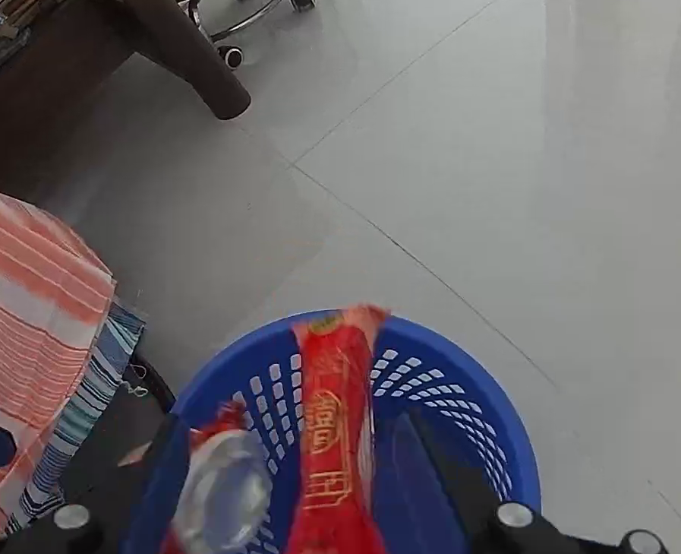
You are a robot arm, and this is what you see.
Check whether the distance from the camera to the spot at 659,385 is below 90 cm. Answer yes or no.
yes
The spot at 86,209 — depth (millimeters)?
About 827 mm.
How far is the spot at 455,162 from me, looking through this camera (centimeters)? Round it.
I'd say 64 cm.
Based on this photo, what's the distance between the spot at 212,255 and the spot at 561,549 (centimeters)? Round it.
Just about 66 cm.
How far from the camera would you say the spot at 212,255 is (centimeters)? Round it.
I'd say 68 cm.
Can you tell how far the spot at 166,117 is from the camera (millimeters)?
Its depth is about 876 mm.
